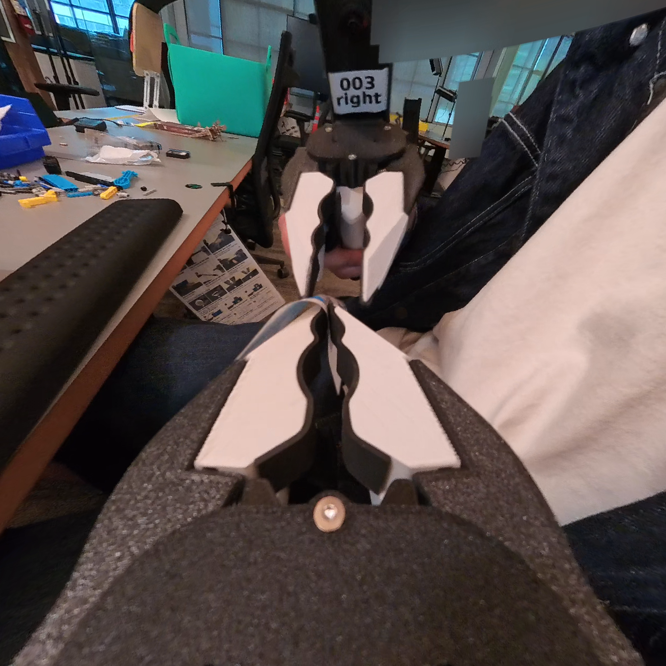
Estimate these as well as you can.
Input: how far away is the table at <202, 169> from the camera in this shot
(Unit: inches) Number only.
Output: 29.4
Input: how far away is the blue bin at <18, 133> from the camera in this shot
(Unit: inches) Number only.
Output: 21.5
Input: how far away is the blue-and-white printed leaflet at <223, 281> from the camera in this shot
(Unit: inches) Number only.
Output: 37.5
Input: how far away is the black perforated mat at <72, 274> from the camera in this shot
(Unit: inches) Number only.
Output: 11.0
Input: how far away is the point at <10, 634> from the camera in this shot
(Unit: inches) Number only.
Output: 6.0
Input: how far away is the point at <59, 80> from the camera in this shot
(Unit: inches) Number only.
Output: 131.7
